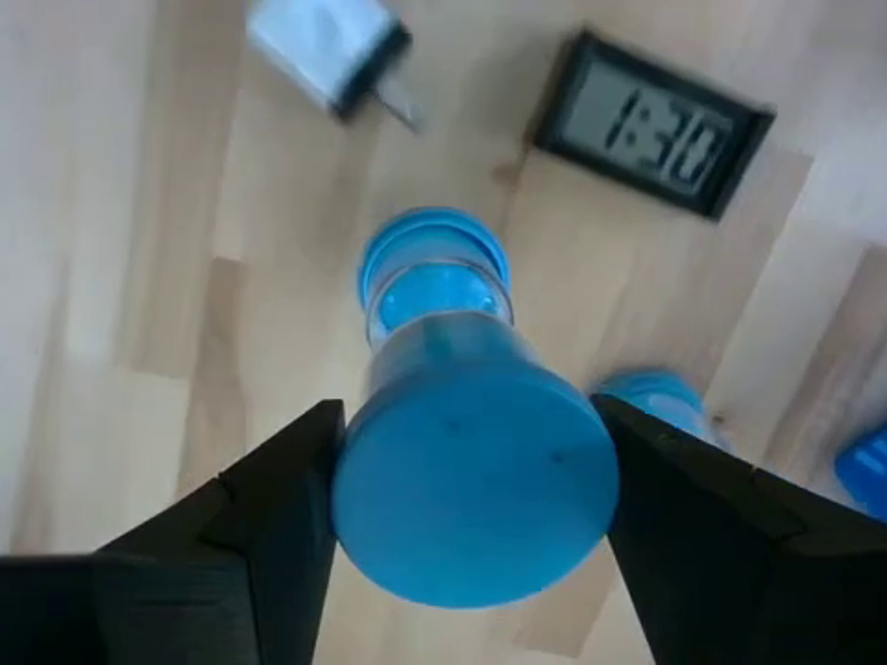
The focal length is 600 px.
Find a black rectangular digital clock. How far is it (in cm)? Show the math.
Pixel: (651, 126)
Opposite edges: (624, 182), (673, 73)
Apparent size = √((673 − 624)² + (182 − 73)²) = 120 px
Real size ≈ 3.3 cm
Distance = focal length × real size / apparent size = 600 × 3.3 / 120 = 16.5 cm
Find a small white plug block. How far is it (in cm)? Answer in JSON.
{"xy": [328, 43], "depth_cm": 15.1}
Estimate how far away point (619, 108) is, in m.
0.172
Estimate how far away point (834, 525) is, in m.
0.062
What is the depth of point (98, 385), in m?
0.210
